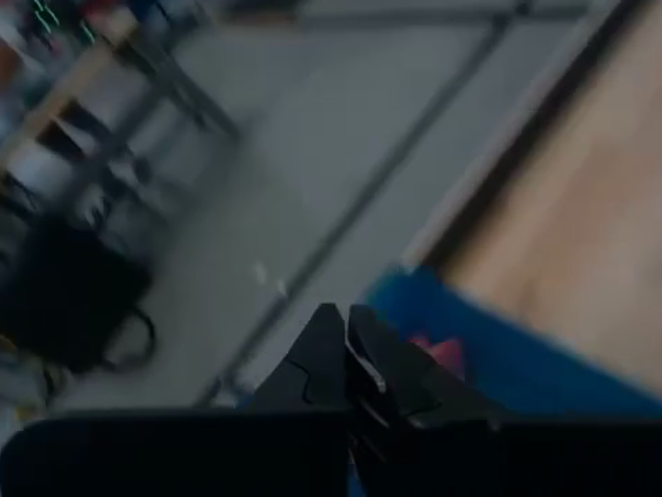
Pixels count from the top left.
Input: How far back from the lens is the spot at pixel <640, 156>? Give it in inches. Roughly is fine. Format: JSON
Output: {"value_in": 13}
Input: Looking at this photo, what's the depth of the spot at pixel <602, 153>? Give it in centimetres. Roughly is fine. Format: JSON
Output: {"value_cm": 35}
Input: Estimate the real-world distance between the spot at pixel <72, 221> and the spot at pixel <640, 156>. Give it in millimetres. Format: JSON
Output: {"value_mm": 2407}
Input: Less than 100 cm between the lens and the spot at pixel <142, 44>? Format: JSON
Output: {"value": false}
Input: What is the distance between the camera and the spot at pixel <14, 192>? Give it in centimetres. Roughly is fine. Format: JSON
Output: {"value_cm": 225}
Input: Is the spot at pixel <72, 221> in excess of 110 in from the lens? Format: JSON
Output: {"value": false}
